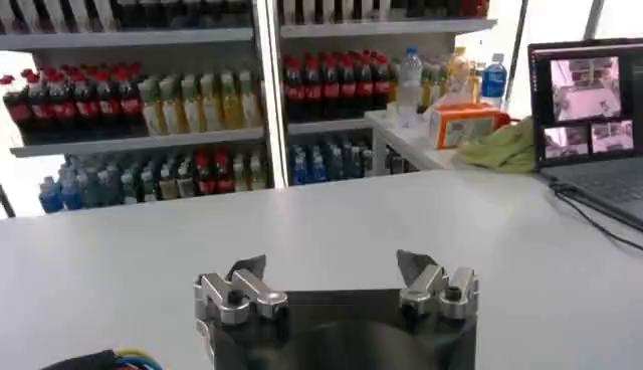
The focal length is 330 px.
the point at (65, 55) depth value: 138.4 cm.
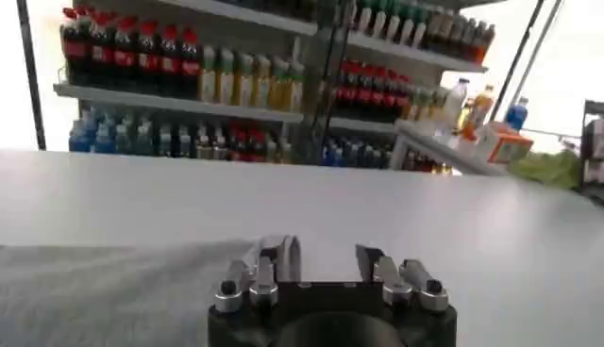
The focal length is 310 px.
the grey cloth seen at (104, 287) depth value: 26.1 cm.
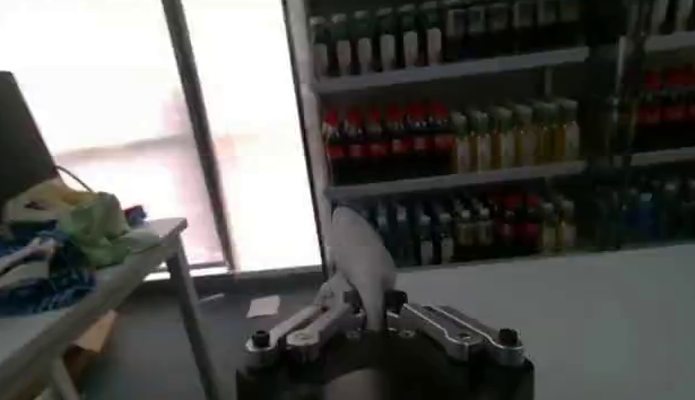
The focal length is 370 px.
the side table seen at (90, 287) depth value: 64.2 cm.
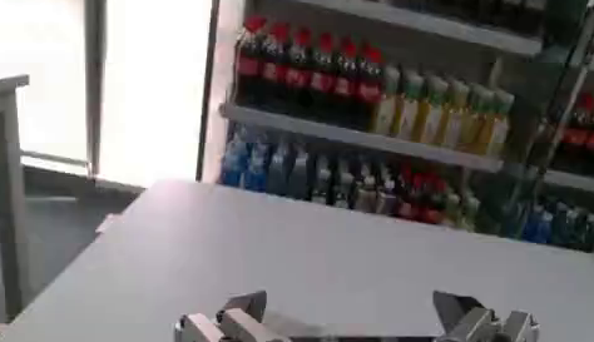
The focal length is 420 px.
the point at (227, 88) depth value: 127.1 cm.
